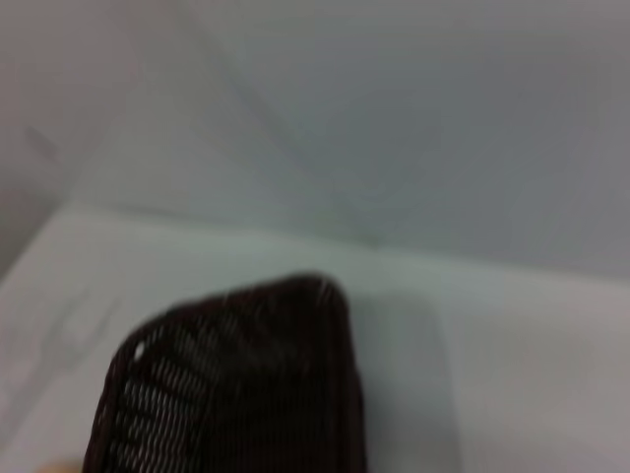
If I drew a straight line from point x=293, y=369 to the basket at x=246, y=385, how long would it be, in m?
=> 0.050
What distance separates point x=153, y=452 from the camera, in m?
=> 0.498
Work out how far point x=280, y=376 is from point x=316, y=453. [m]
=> 0.085
